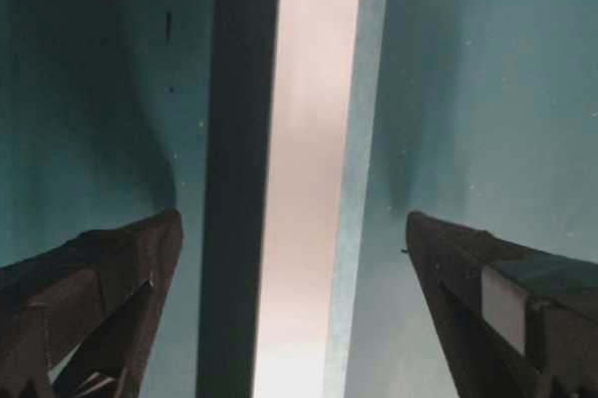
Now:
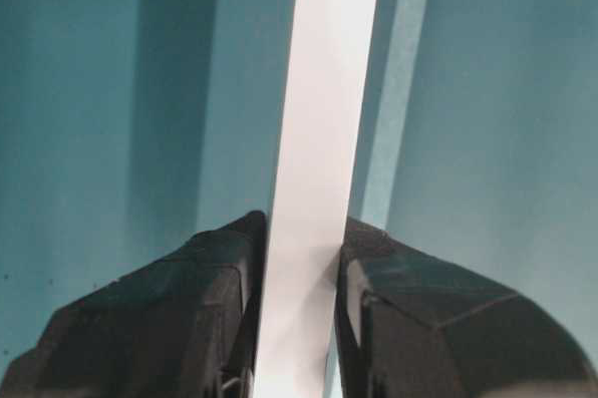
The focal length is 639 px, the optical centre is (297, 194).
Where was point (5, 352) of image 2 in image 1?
out of view
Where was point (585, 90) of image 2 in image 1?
out of view
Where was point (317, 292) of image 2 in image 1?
moved
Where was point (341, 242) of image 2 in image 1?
moved
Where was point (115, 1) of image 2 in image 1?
out of view
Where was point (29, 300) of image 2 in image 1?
out of view
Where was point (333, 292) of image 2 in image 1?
moved
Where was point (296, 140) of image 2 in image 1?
moved
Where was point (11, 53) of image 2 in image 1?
out of view
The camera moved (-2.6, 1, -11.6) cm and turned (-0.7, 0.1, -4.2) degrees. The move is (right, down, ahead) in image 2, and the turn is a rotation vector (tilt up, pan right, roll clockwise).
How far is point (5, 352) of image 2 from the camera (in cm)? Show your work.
Match in image 1: out of view, so can't triangulate
Depth ≈ 30.3 cm
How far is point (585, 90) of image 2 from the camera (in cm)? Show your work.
Match in image 1: out of view, so can't triangulate
Depth ≈ 28.1 cm
